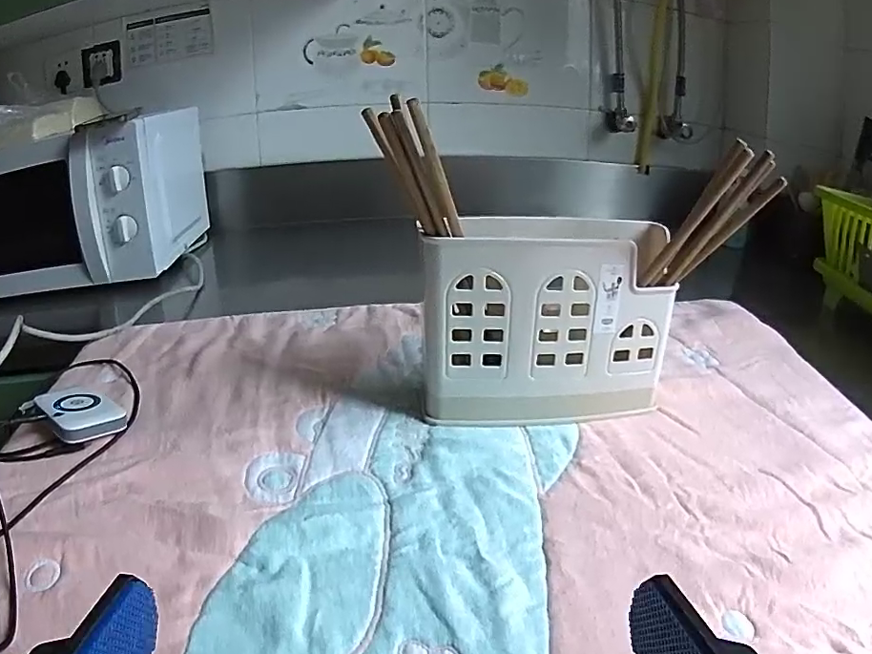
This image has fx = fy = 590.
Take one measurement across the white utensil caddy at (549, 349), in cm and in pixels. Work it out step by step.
Actual size ≈ 15.6 cm
Opposite edges: (549, 219), (549, 421)
Size in the image = 421 − 219 = 202 px
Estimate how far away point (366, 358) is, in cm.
54.6
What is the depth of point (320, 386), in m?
0.502
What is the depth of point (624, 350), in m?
0.420
